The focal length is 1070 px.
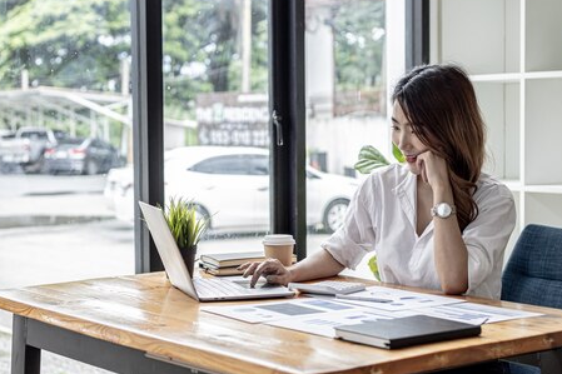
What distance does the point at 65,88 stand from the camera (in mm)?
3446

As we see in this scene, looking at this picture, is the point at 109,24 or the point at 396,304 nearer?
the point at 396,304

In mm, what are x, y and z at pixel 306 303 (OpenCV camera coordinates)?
(56, 261, 2391)

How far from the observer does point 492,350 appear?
192 centimetres

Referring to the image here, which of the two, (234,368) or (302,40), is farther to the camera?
(302,40)

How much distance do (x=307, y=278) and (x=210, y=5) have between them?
1.29 m

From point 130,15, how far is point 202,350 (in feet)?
6.24

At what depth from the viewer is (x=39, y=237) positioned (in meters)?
3.42

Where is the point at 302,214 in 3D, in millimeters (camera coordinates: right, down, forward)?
(78, 101, 3917)

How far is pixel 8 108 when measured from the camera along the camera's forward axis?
3300 mm

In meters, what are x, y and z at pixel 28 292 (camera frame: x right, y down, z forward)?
(-0.63, 0.26, 2.65)

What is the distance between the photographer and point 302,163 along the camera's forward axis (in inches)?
153

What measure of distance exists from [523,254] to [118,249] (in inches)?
54.3

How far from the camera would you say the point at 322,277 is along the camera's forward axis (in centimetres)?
286

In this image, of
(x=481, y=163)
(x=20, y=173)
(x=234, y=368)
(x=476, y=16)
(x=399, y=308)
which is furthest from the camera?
(x=476, y=16)

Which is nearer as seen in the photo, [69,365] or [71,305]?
[71,305]

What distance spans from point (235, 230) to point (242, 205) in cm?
9

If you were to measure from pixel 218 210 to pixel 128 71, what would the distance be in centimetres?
60

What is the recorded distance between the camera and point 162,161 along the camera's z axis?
3.57 meters

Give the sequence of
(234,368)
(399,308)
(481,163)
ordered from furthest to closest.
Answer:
(481,163) > (399,308) > (234,368)

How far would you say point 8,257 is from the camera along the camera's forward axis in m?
3.32

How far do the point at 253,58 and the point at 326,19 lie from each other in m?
0.36

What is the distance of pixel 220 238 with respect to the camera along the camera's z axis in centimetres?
380
